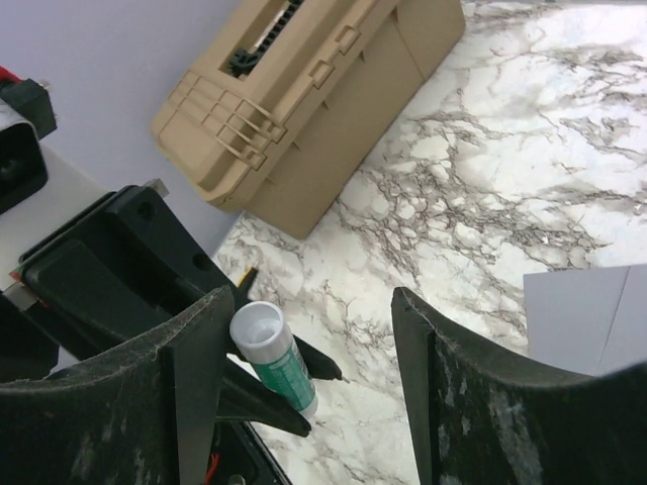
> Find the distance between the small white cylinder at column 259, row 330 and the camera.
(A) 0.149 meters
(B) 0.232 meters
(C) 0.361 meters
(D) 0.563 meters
A
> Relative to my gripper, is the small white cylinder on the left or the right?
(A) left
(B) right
A
